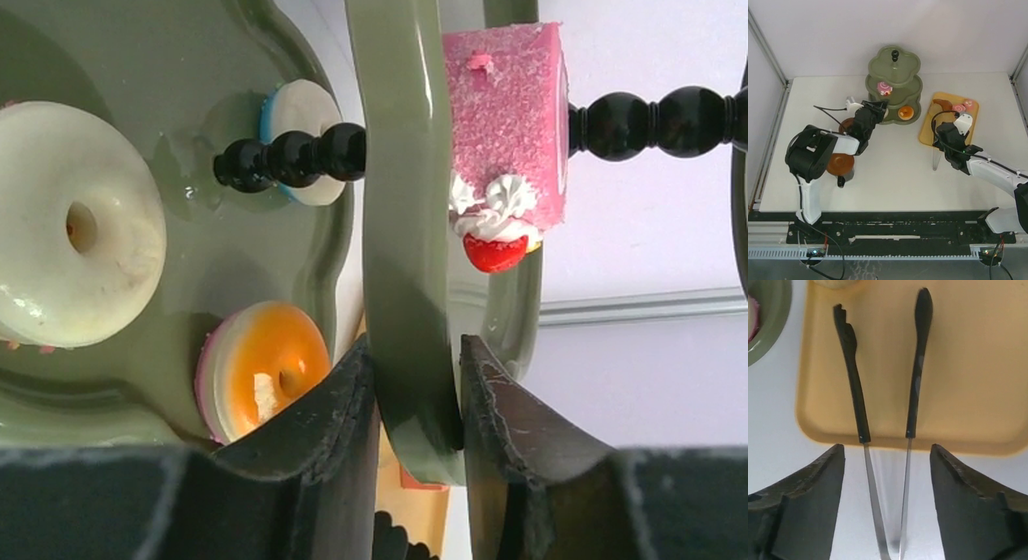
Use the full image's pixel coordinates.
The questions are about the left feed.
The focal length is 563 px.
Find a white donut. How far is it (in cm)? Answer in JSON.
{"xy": [36, 226], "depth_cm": 15.8}
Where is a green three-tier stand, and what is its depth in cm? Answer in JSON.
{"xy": [399, 162], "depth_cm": 11.0}
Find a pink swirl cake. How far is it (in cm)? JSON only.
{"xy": [507, 108], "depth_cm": 13.4}
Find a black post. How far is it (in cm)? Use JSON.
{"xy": [668, 119], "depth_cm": 15.9}
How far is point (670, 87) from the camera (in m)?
0.44
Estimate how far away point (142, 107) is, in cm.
21.7
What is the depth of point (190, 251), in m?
0.24
